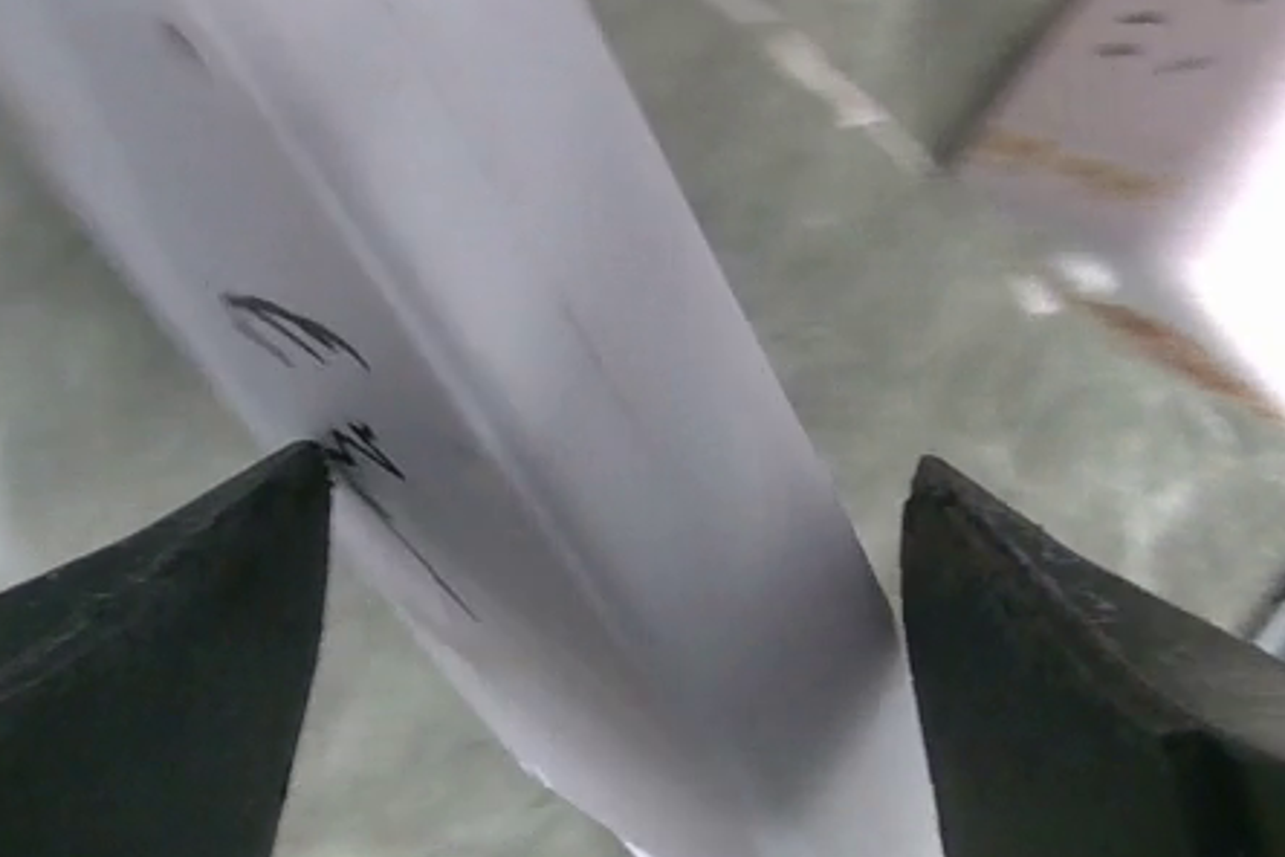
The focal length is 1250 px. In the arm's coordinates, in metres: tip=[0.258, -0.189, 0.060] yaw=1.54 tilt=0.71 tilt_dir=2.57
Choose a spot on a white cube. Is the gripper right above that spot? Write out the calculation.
White cube: pixel (1263, 149)
Where the gripper would land: (617, 475)
Error right in the picture ~ 0.090 m
Error up in the picture ~ 0.035 m
Picture right, in the arm's axes = (cos(yaw), sin(yaw)) = (cos(1.54), sin(1.54)) = (0.031, 1.000)
Picture up, in the arm's axes = (-sin(yaw), cos(yaw)) = (-1.000, 0.031)
Move = error right * picture right + error up * picture up = 0.090 * (0.031, 1.000) + 0.035 * (-1.000, 0.031) = (-0.032, 0.091) m
Goal = tip + move = (0.258, -0.189) + (-0.032, 0.091) = (0.226, -0.098) m
Distance to move = sqrt((-0.032)**2 + 0.091**2) = 0.096 m
Lined up (within 0.02 m)? 0.096 >= 0.02, so no
